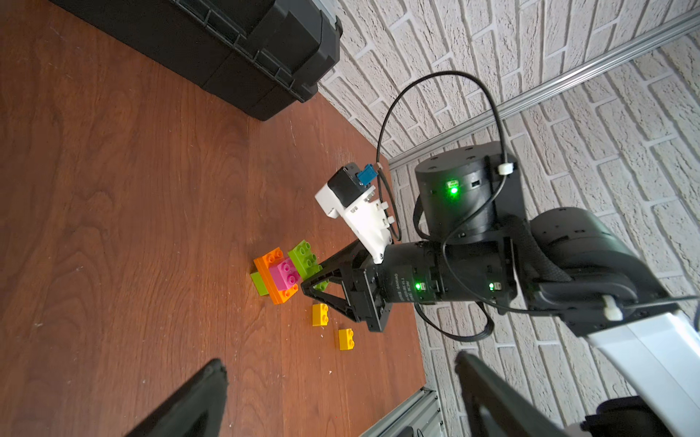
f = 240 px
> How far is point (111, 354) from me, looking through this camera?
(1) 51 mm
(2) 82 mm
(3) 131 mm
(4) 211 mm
(4) 211 mm
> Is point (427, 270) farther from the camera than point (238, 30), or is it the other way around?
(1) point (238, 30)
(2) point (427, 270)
(1) point (238, 30)
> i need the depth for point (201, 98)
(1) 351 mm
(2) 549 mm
(1) 351 mm
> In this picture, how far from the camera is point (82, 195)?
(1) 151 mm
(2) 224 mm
(2) 224 mm
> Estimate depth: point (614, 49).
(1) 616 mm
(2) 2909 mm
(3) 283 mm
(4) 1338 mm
(1) 616 mm
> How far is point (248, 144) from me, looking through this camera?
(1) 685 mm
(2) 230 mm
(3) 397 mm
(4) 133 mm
(3) 397 mm
